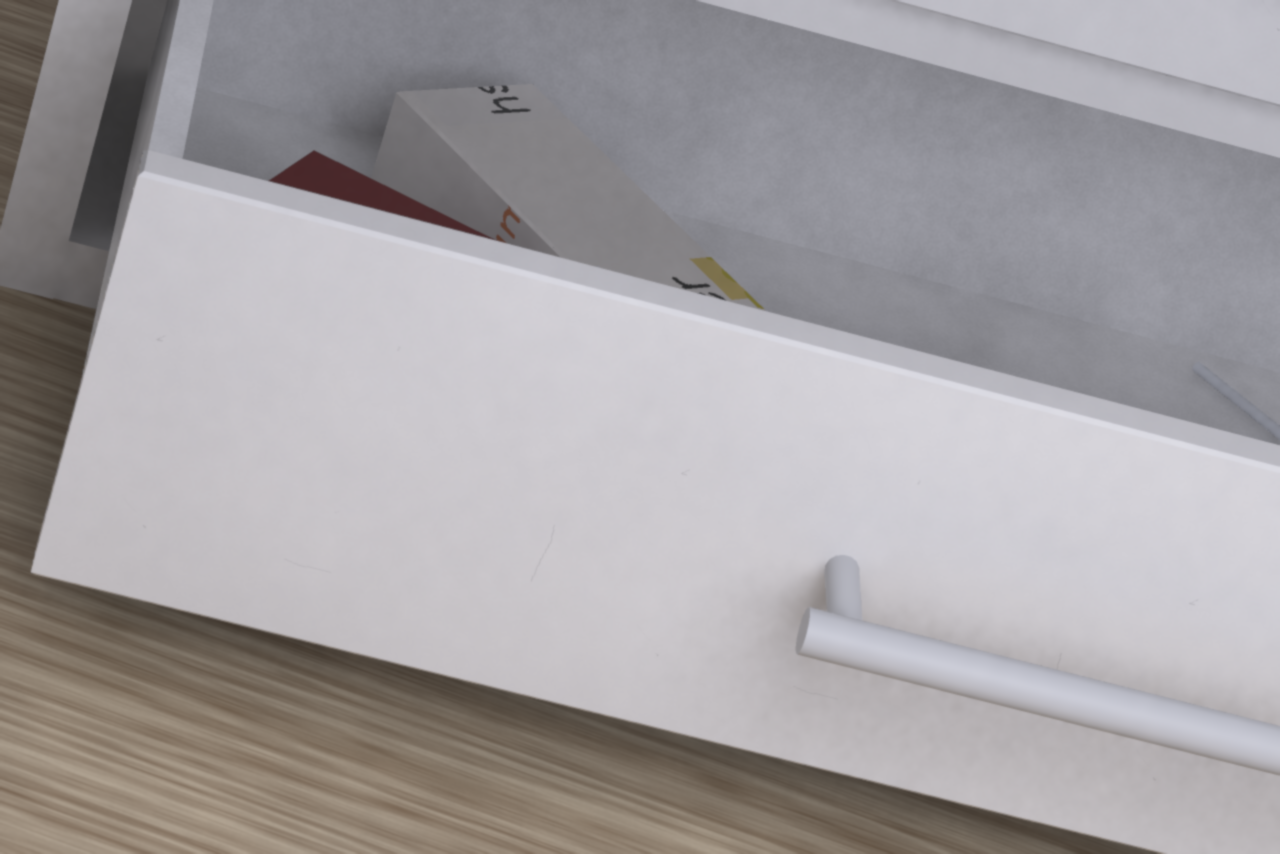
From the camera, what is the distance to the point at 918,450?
1.070 meters

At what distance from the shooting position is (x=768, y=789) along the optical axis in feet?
3.726

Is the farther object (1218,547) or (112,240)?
(112,240)

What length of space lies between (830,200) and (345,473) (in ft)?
0.945

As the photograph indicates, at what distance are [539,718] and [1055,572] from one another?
133mm

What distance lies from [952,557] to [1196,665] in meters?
0.064

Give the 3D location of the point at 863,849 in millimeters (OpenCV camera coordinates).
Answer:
(53, 100, 1126)

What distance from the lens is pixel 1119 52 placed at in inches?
46.50

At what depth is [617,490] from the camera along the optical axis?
1.076m

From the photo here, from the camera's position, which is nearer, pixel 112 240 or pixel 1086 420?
pixel 1086 420

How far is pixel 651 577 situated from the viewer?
1087mm

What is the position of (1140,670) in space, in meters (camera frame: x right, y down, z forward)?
(0.116, 0.056, 1.099)

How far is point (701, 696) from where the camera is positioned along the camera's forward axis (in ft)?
3.622

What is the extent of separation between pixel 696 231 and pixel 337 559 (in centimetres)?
26.5

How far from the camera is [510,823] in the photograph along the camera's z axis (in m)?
1.093

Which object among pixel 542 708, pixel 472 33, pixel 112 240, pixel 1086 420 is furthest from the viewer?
pixel 472 33

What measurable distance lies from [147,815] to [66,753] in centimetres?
2.6

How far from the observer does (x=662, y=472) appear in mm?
1073

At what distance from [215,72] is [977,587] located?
321 mm

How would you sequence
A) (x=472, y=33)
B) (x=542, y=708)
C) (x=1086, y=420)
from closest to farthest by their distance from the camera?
(x=1086, y=420) < (x=542, y=708) < (x=472, y=33)

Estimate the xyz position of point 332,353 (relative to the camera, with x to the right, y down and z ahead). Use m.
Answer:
(-0.068, -0.016, 1.058)

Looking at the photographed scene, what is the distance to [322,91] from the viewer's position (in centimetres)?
131.0
